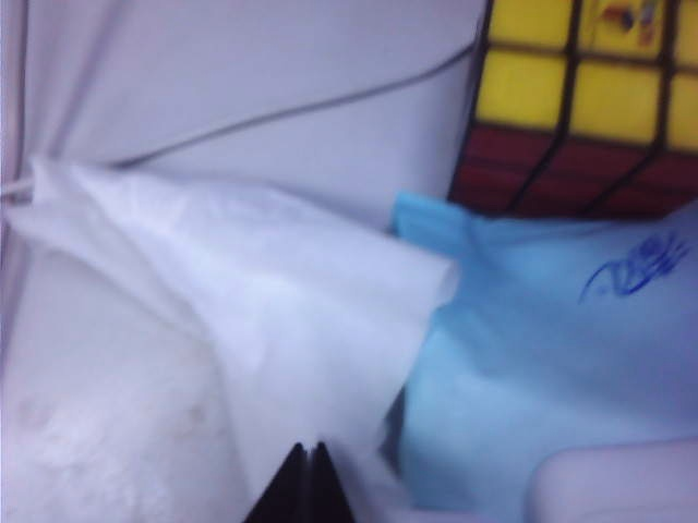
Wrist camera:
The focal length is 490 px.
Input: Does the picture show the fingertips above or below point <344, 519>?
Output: above
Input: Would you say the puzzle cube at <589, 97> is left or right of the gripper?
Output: right
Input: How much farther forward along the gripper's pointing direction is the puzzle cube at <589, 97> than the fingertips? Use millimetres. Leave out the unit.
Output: 44
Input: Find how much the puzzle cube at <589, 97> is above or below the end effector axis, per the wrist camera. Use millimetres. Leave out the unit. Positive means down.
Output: -57
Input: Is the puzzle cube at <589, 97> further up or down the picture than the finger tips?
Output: up
